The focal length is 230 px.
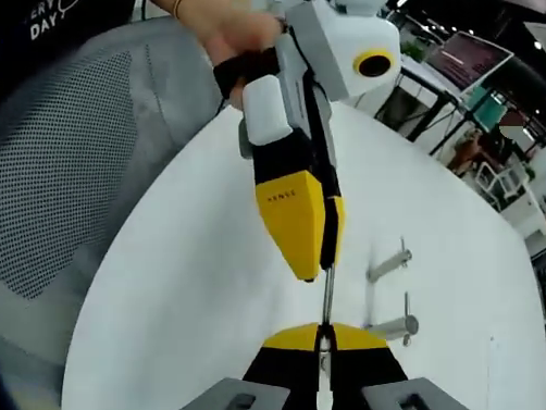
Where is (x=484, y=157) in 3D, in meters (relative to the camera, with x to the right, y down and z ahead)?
(1.918, -0.508, 1.428)

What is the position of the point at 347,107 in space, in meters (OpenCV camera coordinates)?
(0.170, -0.239, 0.498)

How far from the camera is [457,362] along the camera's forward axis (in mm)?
185

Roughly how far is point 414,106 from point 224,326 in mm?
2289

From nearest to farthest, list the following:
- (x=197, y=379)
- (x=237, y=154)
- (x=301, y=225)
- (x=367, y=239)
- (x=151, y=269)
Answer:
(x=301, y=225) → (x=197, y=379) → (x=151, y=269) → (x=367, y=239) → (x=237, y=154)

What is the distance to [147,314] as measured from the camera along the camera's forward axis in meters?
0.160

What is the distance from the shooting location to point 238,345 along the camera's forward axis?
0.166 m

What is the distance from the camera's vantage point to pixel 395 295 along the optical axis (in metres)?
0.233

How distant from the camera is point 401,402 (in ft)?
0.119

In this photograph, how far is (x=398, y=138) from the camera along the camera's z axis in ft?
1.622

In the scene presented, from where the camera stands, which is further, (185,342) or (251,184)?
(251,184)

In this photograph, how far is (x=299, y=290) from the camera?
0.211 meters

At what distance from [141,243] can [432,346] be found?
0.355 metres

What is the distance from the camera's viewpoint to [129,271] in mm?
176

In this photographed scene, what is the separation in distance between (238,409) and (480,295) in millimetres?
466

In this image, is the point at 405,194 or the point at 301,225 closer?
the point at 301,225

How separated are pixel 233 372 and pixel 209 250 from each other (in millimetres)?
113
